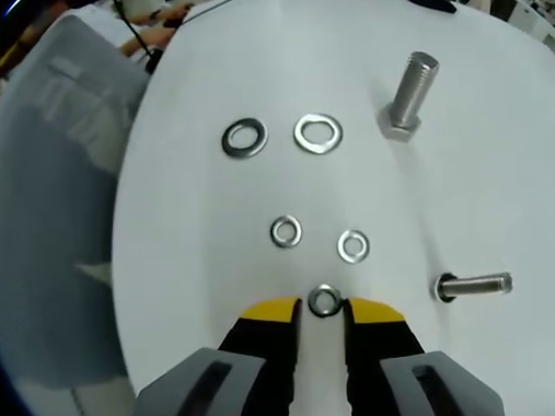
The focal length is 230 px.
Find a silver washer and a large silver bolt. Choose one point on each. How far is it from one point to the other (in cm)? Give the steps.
Silver washer: pixel (311, 118), depth ≈ 16.7 cm
Large silver bolt: pixel (399, 122), depth ≈ 15.0 cm
Gap across the image ≈ 6.2 cm
Depth gap = 16.7 − 15.0 = 1.7 cm
Straight-line distance = √(gap across the image² + depth gap²) = √(6.2² + 1.7²) = 6.4 cm
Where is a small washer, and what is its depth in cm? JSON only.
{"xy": [233, 151], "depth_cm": 15.7}
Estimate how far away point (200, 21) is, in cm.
25.8
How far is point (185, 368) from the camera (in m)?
0.047
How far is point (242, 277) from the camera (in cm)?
12.7
